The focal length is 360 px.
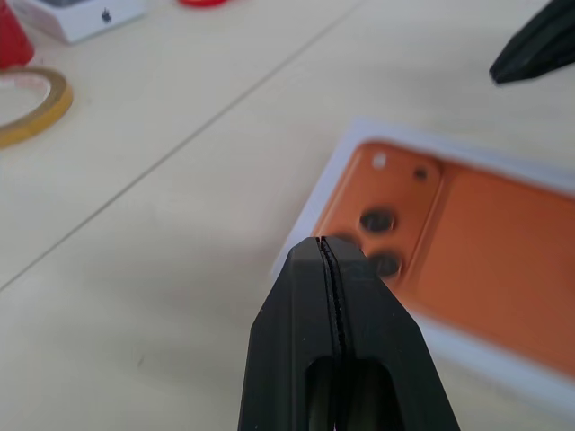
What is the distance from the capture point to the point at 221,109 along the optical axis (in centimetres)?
27.8

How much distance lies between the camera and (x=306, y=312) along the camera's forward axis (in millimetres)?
63

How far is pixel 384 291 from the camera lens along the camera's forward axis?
0.069m

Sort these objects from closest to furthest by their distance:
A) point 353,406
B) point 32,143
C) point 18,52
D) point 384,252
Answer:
point 353,406, point 384,252, point 32,143, point 18,52

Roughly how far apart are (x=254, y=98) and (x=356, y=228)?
16.0cm

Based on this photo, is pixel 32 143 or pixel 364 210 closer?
pixel 364 210

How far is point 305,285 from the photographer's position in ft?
0.227

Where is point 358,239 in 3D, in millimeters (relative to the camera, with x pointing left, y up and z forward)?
(-35, -11, 175)

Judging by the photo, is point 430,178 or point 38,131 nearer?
point 430,178

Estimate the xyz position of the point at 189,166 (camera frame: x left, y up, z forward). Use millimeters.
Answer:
(66, 34, 238)

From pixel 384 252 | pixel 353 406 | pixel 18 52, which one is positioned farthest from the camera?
pixel 18 52

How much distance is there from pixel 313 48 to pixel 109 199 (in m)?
0.232

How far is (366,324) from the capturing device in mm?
62

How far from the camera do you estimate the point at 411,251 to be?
0.168 metres

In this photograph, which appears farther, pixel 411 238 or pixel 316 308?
pixel 411 238

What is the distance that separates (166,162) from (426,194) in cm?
16.7

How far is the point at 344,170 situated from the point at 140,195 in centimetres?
12.7

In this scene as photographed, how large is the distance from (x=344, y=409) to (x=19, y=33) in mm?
440

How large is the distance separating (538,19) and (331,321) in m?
0.192

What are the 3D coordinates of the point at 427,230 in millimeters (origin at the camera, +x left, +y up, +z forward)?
(-69, -7, 175)

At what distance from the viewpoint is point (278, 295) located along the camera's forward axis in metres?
0.070

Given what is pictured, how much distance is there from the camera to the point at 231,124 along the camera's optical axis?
0.871ft

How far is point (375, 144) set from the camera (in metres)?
0.216
